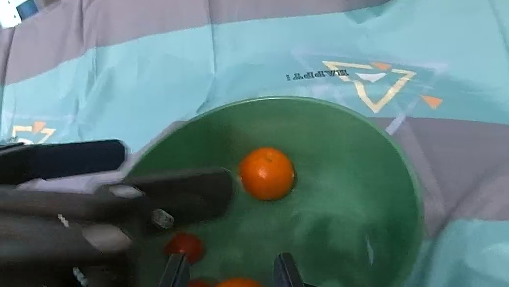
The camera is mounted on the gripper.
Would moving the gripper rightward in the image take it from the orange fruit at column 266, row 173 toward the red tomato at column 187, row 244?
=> No.
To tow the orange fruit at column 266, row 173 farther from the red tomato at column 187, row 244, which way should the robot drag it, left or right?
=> Right.
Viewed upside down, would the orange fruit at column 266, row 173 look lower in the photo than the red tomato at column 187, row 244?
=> Yes.
